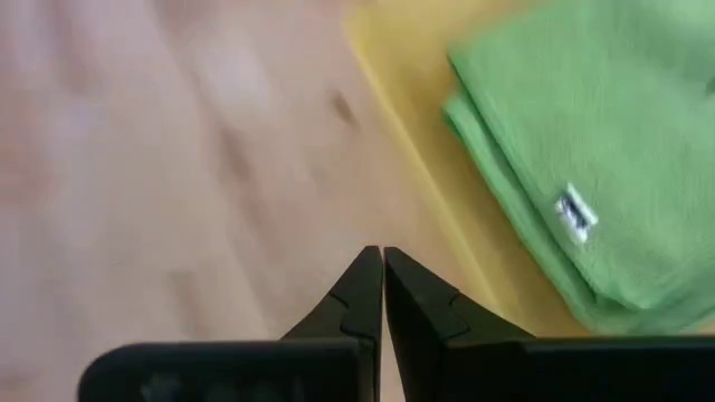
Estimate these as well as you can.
Operator: Estimate depth: the surface at (x=436, y=332).
Robot: 6.3cm.
Operator: Which lies at a shorter distance from the camera: the surface at (x=21, y=345) or the surface at (x=642, y=64)?
Robot: The surface at (x=642, y=64).
Operator: Find the depth of the surface at (x=294, y=41).
Robot: 21.7cm.
Operator: From where the camera sits, does the surface at (x=535, y=377) lie nearer than the surface at (x=217, y=334)? Answer yes or no.
Robot: Yes.
Operator: Camera distance of the surface at (x=343, y=213)?
Robot: 19.7cm.
